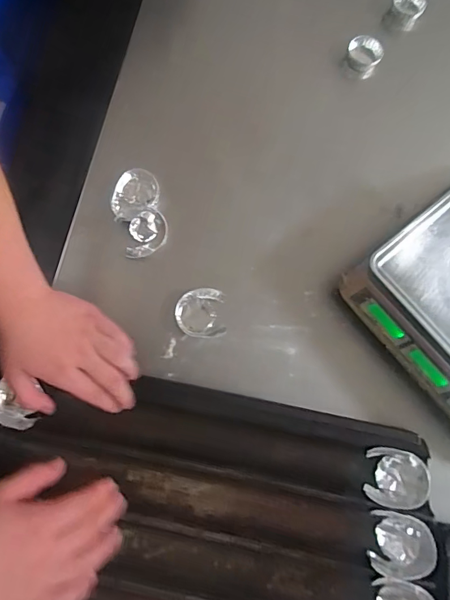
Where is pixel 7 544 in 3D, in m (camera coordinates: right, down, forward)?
(-0.207, 0.220, 0.436)

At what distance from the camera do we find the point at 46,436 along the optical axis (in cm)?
60.9

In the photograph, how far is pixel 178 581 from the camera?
0.617 meters

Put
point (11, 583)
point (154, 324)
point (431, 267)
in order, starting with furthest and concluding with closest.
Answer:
1. point (154, 324)
2. point (431, 267)
3. point (11, 583)

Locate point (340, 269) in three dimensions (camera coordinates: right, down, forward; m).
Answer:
(0.185, -0.061, 0.718)

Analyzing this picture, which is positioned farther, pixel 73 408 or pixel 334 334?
pixel 334 334

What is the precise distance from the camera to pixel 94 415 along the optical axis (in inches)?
24.32

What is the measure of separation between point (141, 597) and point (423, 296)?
529 mm

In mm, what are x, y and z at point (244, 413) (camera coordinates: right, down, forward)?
(23, 145, 639)

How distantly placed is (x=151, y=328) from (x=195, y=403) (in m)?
0.126

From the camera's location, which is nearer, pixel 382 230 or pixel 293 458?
pixel 293 458

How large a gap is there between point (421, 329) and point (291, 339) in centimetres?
18.3

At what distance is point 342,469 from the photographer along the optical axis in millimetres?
658

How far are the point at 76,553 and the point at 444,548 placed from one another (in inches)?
17.52

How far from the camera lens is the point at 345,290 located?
67.0 centimetres

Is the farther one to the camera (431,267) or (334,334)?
(334,334)

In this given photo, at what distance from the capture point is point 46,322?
1.504ft

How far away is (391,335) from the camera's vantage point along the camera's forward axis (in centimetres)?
65.1

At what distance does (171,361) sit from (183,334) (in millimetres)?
43

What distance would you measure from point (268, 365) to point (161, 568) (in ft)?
0.950

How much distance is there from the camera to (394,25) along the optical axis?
81.1cm

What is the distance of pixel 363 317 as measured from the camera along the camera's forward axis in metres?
0.667

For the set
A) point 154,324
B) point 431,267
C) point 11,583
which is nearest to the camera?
point 11,583
